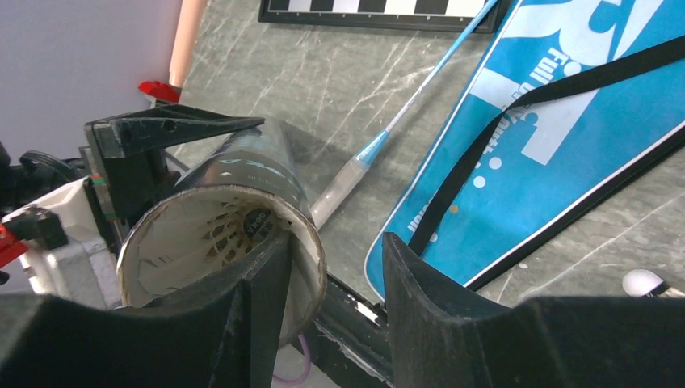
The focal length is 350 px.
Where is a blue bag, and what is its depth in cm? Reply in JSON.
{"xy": [562, 149], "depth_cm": 32.2}
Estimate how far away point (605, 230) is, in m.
0.32
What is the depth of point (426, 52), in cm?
39.3
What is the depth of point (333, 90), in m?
0.46
